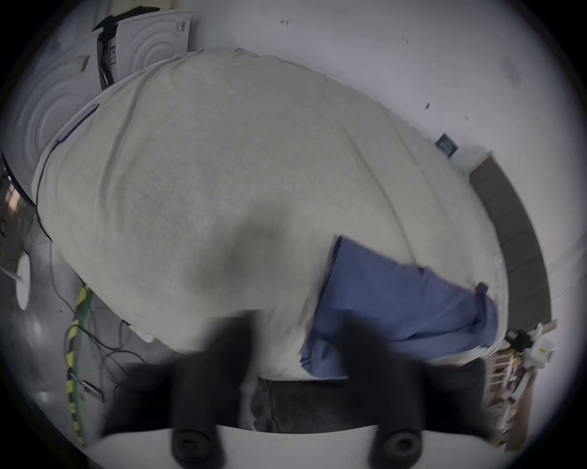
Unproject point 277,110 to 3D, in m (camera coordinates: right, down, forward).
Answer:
(-0.037, -0.291, 0.337)

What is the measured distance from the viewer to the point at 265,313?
6.31 inches

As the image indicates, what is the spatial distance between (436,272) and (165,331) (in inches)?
18.37

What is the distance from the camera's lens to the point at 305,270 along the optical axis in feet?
0.638

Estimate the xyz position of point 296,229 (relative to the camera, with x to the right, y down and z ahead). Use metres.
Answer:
(0.003, -0.008, 0.214)

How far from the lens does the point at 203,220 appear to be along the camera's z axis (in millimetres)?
175

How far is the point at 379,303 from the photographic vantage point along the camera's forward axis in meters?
0.210

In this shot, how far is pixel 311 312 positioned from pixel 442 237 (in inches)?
17.83

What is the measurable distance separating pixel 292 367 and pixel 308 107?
1.872 ft

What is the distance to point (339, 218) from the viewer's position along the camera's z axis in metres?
0.247

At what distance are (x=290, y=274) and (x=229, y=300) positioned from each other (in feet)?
0.231

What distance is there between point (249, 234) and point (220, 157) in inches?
5.08

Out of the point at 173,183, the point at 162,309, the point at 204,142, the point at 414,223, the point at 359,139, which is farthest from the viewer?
the point at 359,139

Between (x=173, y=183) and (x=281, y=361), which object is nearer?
(x=281, y=361)

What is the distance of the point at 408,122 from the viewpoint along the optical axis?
788 mm

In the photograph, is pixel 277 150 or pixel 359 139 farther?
pixel 359 139

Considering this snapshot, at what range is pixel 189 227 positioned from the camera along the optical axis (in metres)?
0.166

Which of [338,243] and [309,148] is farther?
[309,148]

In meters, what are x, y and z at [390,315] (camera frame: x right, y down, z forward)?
(0.139, 0.116, 0.210)

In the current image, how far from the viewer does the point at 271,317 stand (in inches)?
6.33

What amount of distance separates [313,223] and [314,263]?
0.182 ft

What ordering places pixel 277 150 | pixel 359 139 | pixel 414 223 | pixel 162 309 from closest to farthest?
1. pixel 162 309
2. pixel 277 150
3. pixel 414 223
4. pixel 359 139

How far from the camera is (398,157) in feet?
1.588
